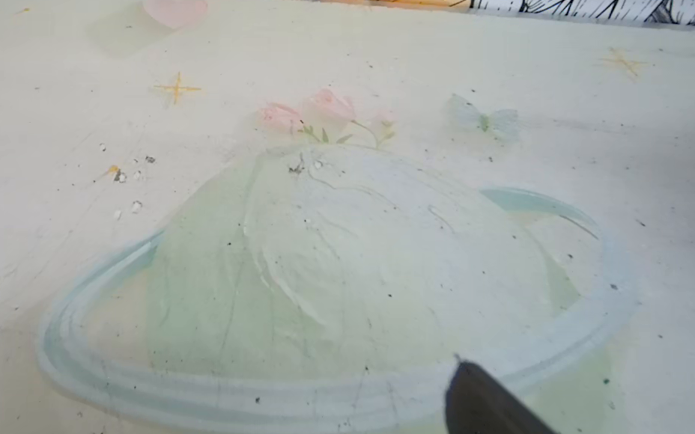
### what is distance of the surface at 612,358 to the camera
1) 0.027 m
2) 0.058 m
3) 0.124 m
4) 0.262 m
4

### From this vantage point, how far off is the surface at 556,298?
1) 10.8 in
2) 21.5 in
1

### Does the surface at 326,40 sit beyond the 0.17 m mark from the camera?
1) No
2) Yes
2

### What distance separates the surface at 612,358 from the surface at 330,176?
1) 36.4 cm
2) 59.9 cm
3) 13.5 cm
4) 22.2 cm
3

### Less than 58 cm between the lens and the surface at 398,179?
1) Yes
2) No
1

